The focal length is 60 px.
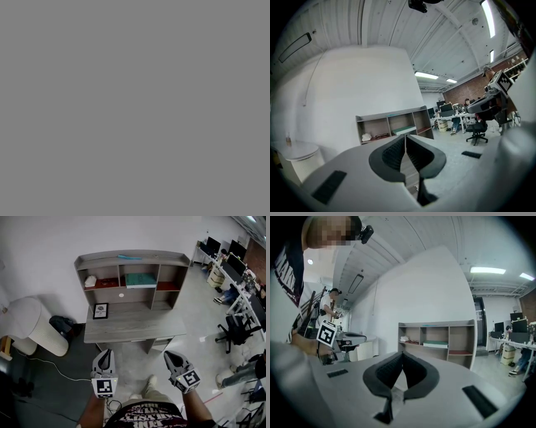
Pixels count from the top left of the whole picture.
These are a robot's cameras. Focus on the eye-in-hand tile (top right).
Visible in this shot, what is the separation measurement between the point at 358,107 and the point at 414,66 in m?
2.196

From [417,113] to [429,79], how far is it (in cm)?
284.9

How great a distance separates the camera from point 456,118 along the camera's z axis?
7.238 feet

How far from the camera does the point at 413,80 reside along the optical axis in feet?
3.497

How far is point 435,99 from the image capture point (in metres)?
4.388

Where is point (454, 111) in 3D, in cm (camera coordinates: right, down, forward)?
(196.1, 23.9, 204.9)

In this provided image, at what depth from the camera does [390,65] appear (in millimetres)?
968

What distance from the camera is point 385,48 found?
1.054 meters

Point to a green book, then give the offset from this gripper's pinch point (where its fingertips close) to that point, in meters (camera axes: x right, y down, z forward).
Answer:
[404,130], offset (-0.006, 0.210, 0.517)

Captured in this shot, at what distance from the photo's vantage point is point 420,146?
0.068 metres

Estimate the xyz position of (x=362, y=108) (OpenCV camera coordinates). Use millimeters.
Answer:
(-492, 33, 659)

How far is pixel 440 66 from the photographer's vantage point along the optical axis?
2.154 metres

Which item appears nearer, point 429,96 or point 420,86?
point 420,86

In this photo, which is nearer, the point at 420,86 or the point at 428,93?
the point at 420,86

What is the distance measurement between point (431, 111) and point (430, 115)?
186 mm

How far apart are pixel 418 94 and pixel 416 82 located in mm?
232

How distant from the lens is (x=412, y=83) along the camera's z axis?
1041 millimetres
